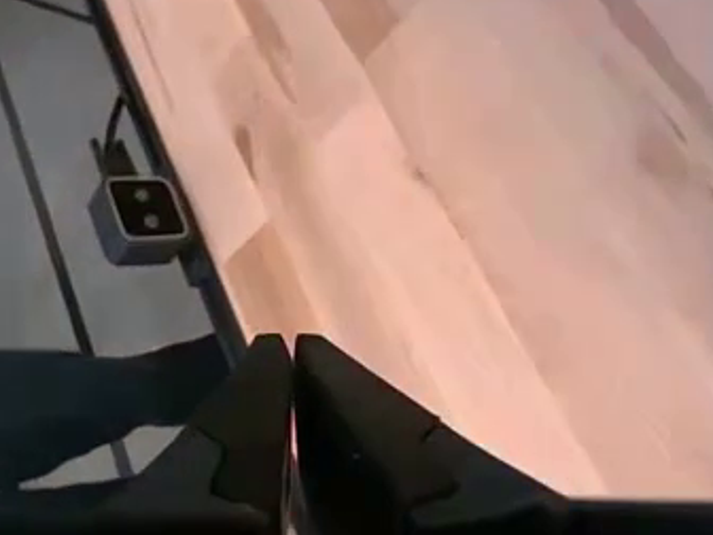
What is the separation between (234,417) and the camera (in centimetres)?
7.2

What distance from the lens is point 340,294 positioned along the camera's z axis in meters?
0.33

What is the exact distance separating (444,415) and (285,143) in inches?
6.02

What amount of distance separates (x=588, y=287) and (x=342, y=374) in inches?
7.54

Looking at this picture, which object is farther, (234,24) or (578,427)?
(234,24)

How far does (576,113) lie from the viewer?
26.1 cm

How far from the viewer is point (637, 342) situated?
25.2cm

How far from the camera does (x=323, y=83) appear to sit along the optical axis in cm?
33.2

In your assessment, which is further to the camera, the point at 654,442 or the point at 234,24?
the point at 234,24

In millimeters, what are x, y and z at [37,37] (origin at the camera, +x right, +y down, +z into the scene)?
(-1010, -735, 2025)

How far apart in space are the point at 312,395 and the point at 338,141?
25.5 cm

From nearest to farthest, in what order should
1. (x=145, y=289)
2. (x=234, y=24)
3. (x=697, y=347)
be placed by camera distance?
(x=697, y=347) < (x=234, y=24) < (x=145, y=289)

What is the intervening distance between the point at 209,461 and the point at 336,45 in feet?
0.96

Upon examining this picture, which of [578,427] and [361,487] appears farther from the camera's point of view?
[578,427]

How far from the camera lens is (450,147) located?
292 mm

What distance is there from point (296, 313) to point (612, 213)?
15.6cm

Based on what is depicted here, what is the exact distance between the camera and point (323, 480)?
0.08 meters

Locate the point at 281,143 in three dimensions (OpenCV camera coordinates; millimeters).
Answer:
(-39, -64, 352)

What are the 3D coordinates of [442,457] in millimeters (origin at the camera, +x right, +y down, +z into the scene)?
(8, 18, 68)

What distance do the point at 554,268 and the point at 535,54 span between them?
80 mm

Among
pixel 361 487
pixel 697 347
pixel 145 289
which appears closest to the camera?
pixel 361 487

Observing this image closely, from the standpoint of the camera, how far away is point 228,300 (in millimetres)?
382

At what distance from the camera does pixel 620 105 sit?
0.25 m
